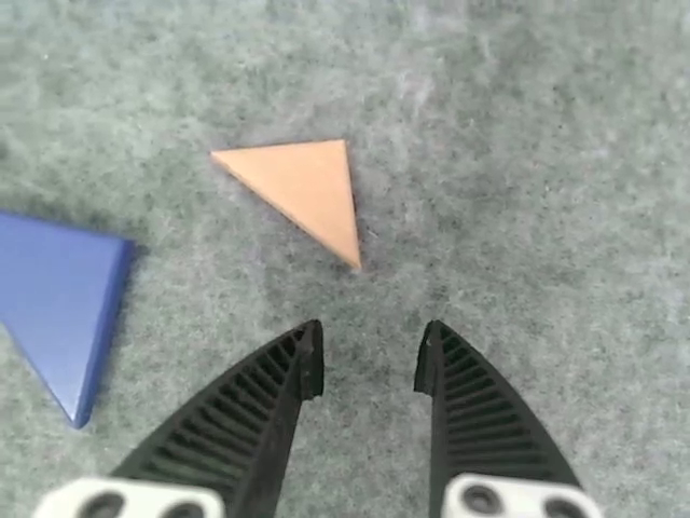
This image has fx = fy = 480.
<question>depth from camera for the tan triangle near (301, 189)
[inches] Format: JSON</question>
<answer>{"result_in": 4.9}</answer>
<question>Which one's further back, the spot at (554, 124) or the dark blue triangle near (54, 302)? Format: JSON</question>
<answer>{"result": "spot at (554, 124)"}</answer>
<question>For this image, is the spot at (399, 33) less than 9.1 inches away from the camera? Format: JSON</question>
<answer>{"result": true}</answer>
